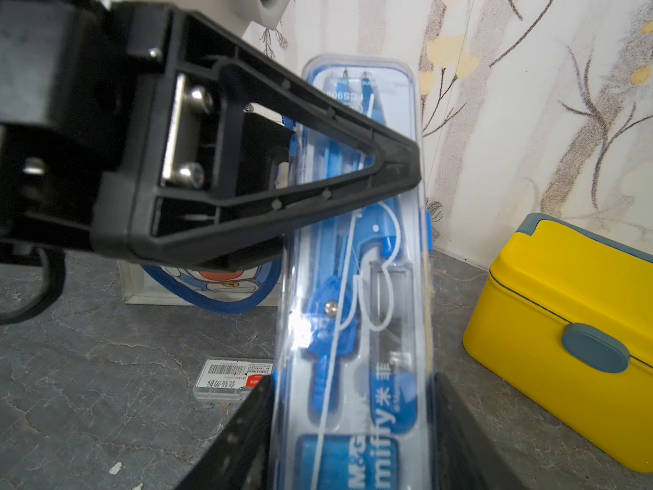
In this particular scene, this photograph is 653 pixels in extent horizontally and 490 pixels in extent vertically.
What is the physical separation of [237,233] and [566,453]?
1.269ft

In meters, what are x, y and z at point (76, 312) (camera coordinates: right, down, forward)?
(-0.342, 0.085, 0.412)

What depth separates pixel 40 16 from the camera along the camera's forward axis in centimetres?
6.7

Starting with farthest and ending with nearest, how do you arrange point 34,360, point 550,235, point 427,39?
point 427,39
point 34,360
point 550,235

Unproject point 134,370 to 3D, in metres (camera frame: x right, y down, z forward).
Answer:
(-0.222, 0.136, 0.345)

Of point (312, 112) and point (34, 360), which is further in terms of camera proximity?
point (34, 360)

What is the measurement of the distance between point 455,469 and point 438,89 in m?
0.510

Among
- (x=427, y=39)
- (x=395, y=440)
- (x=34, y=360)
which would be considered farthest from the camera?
(x=427, y=39)

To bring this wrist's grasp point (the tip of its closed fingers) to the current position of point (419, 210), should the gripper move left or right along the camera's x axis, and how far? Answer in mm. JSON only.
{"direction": "right", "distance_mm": 24}

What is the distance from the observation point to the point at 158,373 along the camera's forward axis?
0.343 metres

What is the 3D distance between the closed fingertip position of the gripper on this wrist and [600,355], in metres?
0.267

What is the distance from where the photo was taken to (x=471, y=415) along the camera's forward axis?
0.073 meters

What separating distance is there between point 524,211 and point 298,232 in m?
0.487

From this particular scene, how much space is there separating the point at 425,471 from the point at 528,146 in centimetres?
47.8

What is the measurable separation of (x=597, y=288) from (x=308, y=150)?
306mm

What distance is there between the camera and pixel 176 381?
335 millimetres

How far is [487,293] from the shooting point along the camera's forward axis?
30.5 centimetres

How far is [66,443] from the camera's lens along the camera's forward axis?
11.43 inches

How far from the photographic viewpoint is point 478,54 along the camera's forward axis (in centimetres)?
39.8

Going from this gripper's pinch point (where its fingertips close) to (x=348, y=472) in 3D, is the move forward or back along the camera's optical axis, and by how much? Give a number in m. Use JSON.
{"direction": "back", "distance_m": 0.020}

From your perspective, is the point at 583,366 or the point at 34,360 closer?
the point at 583,366

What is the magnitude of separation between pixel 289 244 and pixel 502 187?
1.560 ft

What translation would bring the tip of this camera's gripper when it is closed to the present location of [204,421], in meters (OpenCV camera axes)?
(-0.134, 0.122, 0.206)

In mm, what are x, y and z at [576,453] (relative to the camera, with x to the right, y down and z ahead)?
(257, 200, 266)

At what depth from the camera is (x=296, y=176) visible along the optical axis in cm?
10.0

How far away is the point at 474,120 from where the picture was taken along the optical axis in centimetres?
43.3

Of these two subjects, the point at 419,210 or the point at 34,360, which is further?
the point at 34,360
